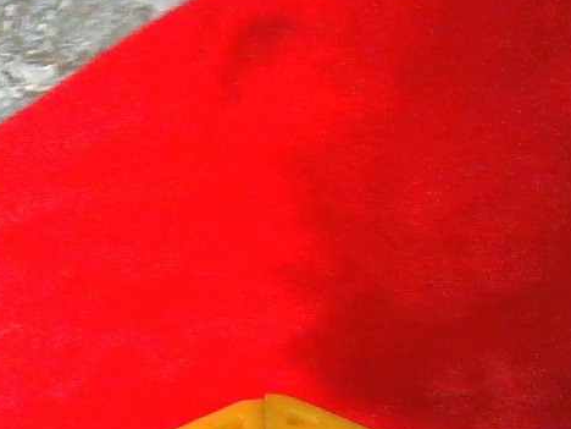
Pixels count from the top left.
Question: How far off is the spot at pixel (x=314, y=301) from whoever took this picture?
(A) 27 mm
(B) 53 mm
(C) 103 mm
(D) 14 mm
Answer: C

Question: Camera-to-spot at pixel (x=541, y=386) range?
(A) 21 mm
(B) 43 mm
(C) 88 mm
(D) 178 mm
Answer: C

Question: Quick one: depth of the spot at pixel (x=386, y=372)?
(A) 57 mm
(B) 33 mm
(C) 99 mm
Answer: C

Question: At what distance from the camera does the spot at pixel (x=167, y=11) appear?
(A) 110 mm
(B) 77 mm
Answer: A

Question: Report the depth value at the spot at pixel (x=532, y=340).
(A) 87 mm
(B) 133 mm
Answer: A

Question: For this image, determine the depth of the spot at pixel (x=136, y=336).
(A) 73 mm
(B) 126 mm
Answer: B

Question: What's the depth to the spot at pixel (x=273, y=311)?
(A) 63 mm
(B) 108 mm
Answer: B

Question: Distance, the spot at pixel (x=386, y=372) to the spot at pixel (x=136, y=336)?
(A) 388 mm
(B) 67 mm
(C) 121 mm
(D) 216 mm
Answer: B

